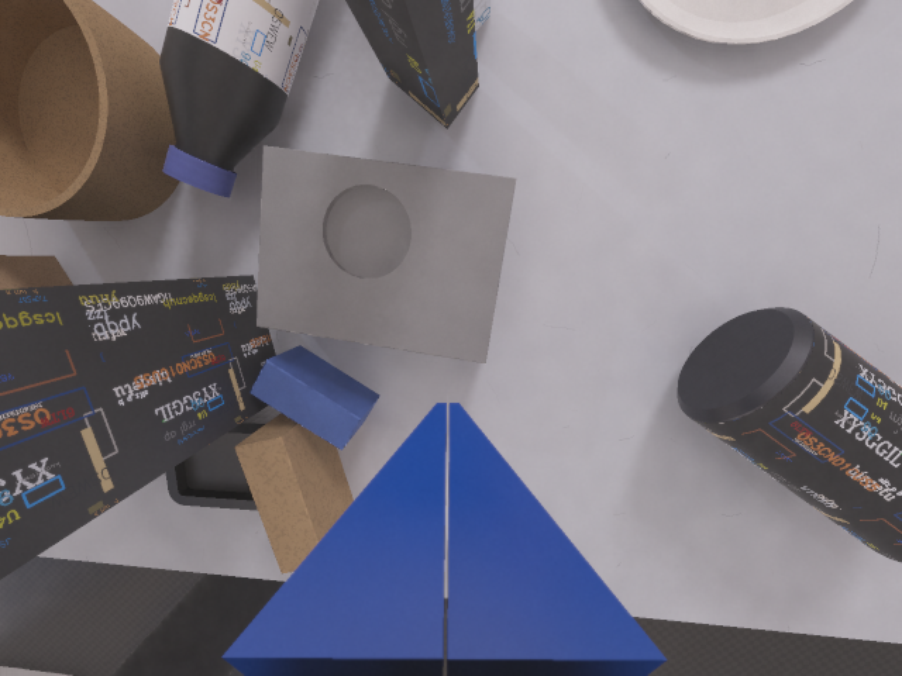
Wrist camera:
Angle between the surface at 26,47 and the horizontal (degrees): 83
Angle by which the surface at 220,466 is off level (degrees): 0
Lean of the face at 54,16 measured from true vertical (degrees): 5
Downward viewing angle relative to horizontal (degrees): 78
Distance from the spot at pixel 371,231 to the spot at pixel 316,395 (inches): 4
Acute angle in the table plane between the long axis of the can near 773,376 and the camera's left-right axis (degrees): 35
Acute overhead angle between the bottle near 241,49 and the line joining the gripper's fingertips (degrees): 66
